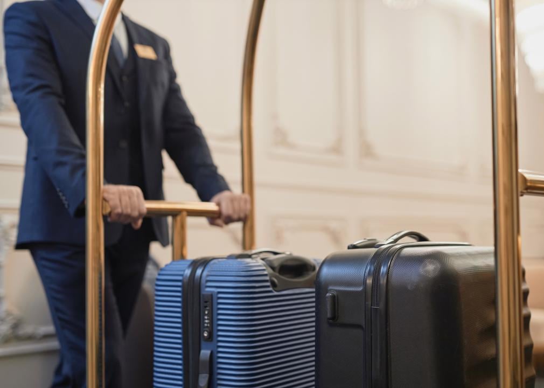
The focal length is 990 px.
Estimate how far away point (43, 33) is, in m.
2.63
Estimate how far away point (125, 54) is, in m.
2.82
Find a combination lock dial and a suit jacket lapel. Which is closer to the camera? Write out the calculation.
Combination lock dial: at (207, 317), depth ≈ 225.9 cm
Suit jacket lapel: at (139, 69), depth ≈ 279.6 cm
Compare the depths: 225.9 < 279.6
Closer to the camera: combination lock dial
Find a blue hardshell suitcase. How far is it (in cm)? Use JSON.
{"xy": [235, 321], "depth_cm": 222.6}
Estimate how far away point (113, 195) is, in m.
2.31
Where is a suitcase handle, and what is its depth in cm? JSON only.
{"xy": [388, 241], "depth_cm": 207.4}
